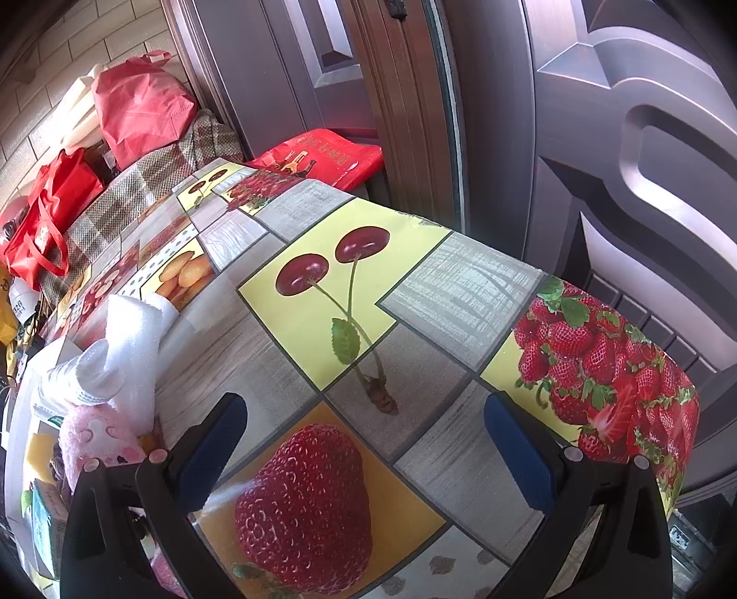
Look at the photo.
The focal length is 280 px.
<question>am i right that the spot at column 363, row 435 is further from camera than the tablecloth located at column 465, row 295
Answer yes or no.</question>
<answer>No.</answer>
<question>am i right that the spot at column 365, row 505 is further from camera than the spot at column 346, row 68
Answer yes or no.</question>
<answer>No.</answer>
<question>am i right that the spot at column 257, row 313 is further from camera than the spot at column 319, row 140
Answer yes or no.</question>
<answer>No.</answer>
<question>am i right that the spot at column 495, row 283 is further from camera than the spot at column 319, row 498
Answer yes or no.</question>
<answer>Yes.</answer>
<question>Work out how far the spot at column 257, row 313 is from the tablecloth located at column 465, row 295.</question>
<answer>13.0 centimeters.</answer>
<question>From the spot at column 319, row 498, how far is the spot at column 319, row 140?</question>
<answer>71.0 centimeters.</answer>
